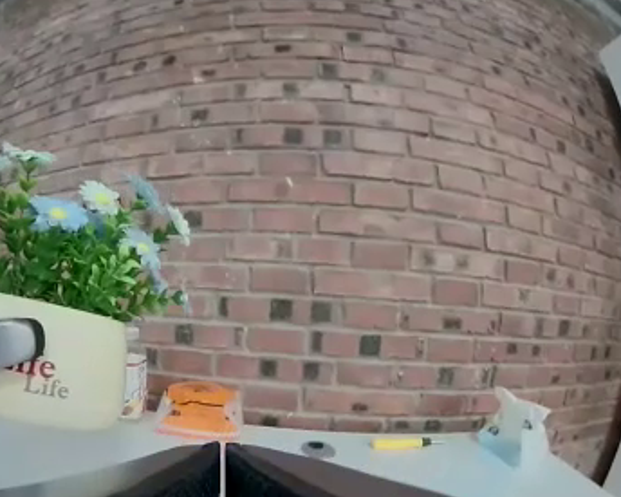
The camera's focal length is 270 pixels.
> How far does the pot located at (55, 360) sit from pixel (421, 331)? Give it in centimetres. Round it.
56
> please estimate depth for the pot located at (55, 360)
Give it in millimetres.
97
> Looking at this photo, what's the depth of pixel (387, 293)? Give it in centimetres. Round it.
53
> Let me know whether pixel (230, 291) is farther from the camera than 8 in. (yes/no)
yes
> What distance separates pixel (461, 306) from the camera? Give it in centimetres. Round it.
54
